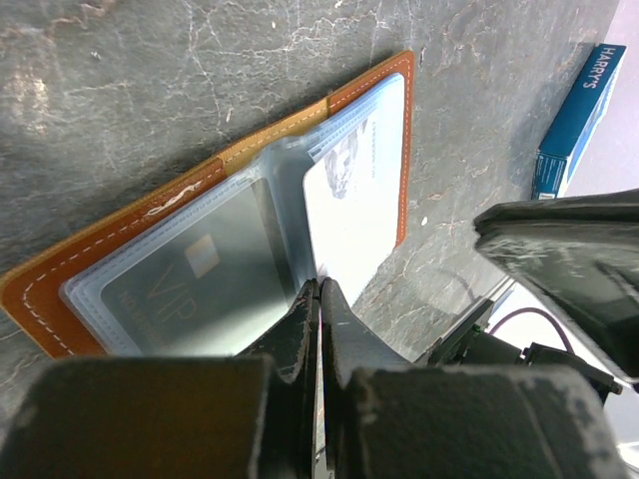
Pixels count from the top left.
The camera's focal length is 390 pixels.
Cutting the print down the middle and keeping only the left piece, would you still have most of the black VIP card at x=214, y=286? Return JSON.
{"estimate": "yes"}

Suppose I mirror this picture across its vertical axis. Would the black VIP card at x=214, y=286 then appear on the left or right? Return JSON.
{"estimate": "right"}

